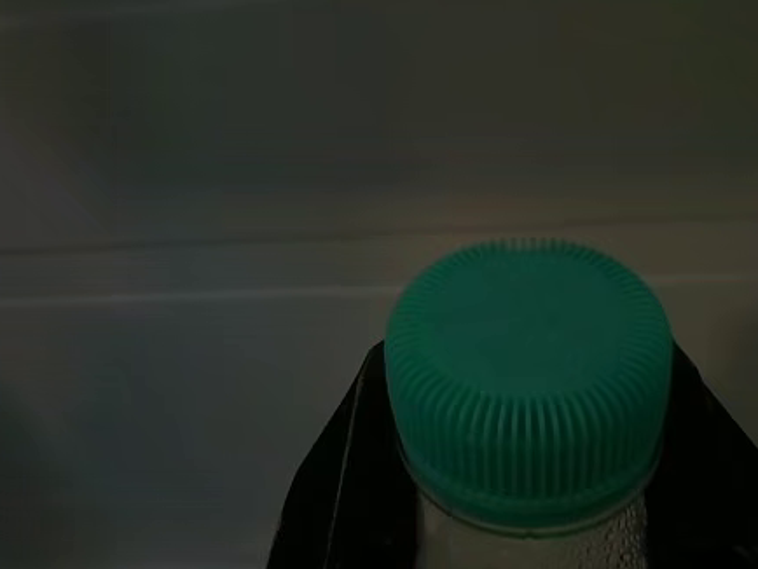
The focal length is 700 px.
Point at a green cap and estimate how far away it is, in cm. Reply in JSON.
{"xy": [531, 348], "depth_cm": 6.8}
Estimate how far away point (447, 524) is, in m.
0.069
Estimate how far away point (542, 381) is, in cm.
6.5
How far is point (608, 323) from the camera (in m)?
0.071
